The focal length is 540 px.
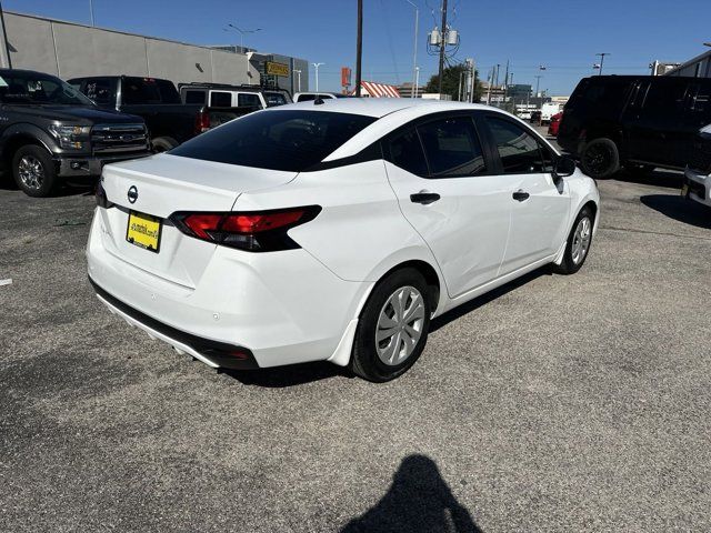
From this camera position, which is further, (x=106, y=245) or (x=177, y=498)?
(x=106, y=245)

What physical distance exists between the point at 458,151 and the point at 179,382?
7.43ft

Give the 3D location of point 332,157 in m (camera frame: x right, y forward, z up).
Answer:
(-0.12, 2.85, 0.58)

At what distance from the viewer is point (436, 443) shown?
2.67 metres

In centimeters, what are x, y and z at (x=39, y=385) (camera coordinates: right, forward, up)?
(-180, 306, -68)

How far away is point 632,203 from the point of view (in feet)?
31.0

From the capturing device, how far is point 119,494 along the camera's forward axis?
2271mm

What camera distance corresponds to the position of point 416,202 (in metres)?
3.03

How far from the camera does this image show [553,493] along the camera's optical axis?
2346 mm

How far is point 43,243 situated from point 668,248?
7279 millimetres

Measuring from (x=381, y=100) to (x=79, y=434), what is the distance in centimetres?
277

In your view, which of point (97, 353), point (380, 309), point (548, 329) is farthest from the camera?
point (548, 329)

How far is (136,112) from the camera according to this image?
10.7 metres

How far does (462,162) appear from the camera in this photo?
3521mm

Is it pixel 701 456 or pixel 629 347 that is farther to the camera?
pixel 629 347

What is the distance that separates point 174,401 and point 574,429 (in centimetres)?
215

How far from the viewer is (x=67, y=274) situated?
16.1 ft

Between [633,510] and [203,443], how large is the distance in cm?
195

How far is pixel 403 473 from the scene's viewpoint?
246 centimetres

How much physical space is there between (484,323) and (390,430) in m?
1.64

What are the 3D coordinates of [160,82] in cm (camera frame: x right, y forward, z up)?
(-439, 1210, 414)

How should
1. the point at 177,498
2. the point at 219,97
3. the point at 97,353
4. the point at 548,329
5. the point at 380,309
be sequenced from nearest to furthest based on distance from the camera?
the point at 177,498
the point at 380,309
the point at 97,353
the point at 548,329
the point at 219,97

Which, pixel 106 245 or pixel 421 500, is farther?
pixel 106 245
